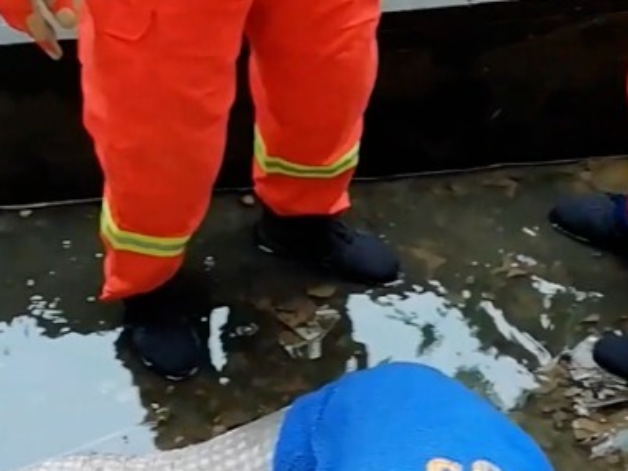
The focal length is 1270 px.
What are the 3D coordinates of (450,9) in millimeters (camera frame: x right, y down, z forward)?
(285, -474, 2746)

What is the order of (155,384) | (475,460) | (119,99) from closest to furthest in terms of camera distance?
1. (475,460)
2. (119,99)
3. (155,384)

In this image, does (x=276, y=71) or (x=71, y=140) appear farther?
(x=71, y=140)

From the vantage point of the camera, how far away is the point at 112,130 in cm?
224

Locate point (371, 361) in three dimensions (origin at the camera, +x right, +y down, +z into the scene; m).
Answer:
(0.12, 0.27, 2.68)

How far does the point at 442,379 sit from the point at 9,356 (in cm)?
106

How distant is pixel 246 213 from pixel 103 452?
71 cm

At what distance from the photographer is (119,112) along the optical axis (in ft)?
7.23

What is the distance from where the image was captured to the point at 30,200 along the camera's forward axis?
2.95 metres

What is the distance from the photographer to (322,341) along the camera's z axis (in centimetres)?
272

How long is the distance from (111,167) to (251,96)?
0.57 m

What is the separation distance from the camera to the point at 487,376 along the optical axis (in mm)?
2686

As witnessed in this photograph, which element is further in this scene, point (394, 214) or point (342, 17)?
point (394, 214)

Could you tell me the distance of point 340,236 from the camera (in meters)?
2.80

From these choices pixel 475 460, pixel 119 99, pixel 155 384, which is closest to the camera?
pixel 475 460

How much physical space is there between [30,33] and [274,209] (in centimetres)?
73

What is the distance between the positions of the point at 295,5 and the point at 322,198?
0.52m

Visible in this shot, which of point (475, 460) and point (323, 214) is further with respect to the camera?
point (323, 214)

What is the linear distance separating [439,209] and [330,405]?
1015 mm

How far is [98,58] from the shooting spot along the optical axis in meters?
2.17

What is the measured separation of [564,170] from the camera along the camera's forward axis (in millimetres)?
3072

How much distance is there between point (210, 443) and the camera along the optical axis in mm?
2285

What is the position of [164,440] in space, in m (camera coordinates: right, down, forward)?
(-0.30, 0.42, 2.55)
